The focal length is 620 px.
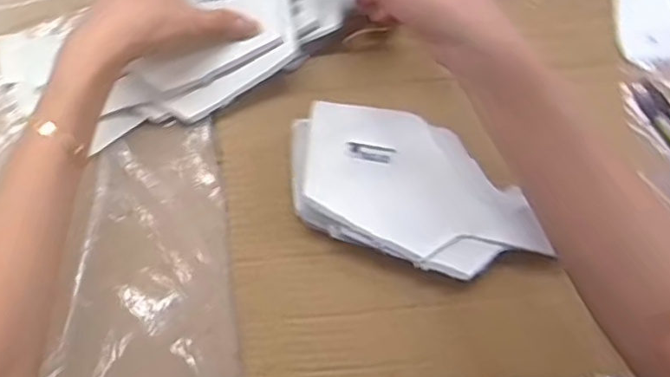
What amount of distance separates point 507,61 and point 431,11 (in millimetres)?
54

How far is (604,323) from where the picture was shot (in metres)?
0.438

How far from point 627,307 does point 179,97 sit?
0.311m

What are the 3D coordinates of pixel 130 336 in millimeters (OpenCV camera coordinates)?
(-147, 107, 433)

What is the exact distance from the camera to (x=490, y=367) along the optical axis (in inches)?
19.19

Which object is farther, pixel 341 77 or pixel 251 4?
pixel 341 77

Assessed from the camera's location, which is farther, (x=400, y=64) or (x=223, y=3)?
(x=400, y=64)

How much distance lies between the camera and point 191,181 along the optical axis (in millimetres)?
455

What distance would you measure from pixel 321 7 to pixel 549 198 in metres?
0.201

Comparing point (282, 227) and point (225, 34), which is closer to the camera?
point (225, 34)

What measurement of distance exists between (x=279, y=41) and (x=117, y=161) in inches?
5.86

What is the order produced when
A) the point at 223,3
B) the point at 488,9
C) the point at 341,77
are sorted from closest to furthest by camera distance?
the point at 488,9, the point at 223,3, the point at 341,77

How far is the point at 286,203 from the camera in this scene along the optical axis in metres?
0.473

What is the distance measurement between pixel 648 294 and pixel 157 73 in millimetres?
336

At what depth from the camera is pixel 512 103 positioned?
0.418 meters

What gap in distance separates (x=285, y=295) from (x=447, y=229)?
122 millimetres

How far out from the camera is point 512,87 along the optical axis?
41.3 cm

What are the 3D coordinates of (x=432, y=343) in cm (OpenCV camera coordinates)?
(6.3, 10.9, 47.9)

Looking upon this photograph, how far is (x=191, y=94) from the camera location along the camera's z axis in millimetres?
450

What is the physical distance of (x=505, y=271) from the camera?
49.2 cm

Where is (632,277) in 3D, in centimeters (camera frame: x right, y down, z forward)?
(16.4, 5.0, 41.8)

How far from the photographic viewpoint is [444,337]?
18.93 inches

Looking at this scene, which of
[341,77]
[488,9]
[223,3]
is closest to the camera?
[488,9]
